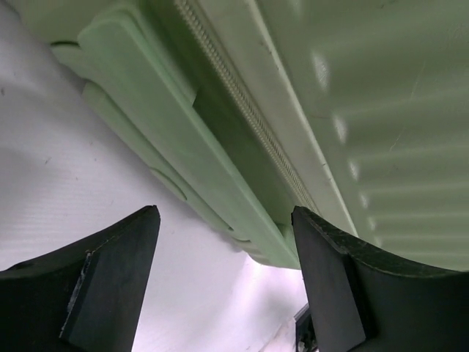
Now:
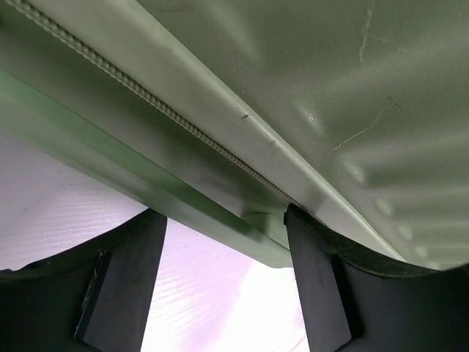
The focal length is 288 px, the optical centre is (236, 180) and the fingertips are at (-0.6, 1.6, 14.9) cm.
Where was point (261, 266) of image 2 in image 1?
[254, 266]
